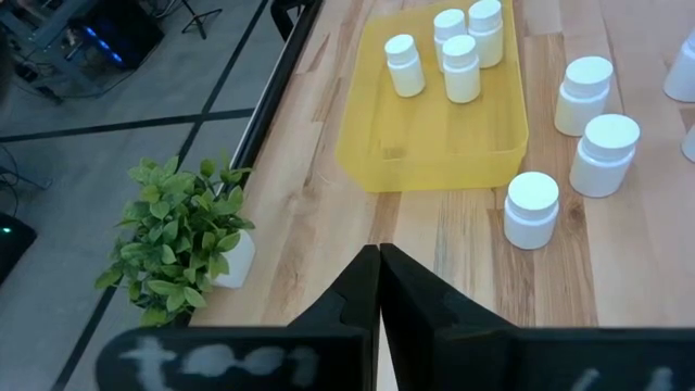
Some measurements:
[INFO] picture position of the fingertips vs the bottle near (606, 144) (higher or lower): lower
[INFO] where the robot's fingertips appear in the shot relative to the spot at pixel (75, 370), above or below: above
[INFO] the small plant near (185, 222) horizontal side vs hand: left
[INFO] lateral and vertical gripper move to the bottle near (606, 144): 19cm to the right / 0cm up
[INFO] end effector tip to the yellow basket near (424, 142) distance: 33cm
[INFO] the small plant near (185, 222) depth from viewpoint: 32cm
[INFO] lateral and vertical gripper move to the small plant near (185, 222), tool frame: 16cm to the left / 7cm down
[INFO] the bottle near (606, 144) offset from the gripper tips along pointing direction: 17cm
